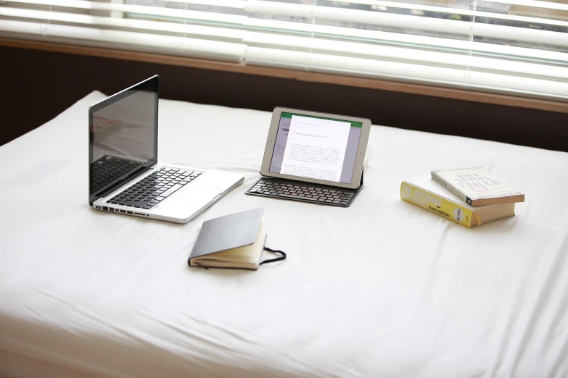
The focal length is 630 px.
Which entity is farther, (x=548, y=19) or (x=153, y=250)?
(x=548, y=19)

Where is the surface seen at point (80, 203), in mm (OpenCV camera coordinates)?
(-522, 38, 1621)

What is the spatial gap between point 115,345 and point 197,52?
5.56 feet

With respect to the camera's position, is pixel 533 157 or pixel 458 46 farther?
pixel 458 46

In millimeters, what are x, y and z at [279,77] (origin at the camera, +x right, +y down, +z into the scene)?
(-18, -450, 2549)

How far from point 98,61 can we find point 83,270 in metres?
1.62

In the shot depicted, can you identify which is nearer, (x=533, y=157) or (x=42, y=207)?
(x=42, y=207)

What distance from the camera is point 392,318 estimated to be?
119cm

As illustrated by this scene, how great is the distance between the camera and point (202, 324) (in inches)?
45.8

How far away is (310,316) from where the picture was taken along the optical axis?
3.89 feet

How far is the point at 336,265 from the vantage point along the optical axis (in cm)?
137

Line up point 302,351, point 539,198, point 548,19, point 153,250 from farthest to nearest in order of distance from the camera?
point 548,19, point 539,198, point 153,250, point 302,351

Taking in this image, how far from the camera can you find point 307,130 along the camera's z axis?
1.82 m

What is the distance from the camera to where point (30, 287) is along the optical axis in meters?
1.26

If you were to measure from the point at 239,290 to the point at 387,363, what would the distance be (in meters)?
0.34

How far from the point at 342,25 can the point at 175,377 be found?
1.77 m

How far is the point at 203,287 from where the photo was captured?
1.27m

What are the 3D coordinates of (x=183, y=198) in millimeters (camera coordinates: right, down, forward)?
(-260, 25, 1638)

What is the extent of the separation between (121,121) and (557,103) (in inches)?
61.3

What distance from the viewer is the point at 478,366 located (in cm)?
107

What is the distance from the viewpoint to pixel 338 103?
99.3 inches

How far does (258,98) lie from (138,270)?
1412mm

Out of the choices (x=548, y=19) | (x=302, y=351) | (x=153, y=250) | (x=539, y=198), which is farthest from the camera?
(x=548, y=19)
